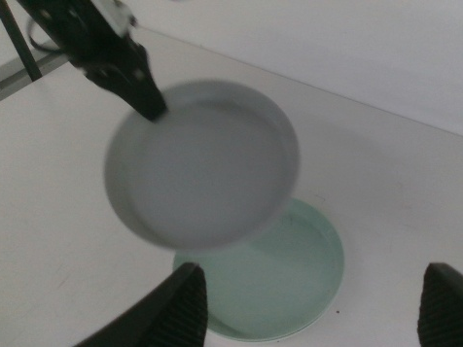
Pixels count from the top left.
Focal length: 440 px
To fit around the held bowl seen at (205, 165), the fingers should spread nineteen centimetres.
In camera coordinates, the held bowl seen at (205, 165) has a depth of forty-four centimetres.
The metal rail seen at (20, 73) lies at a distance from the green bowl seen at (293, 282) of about sixty-seven centimetres.
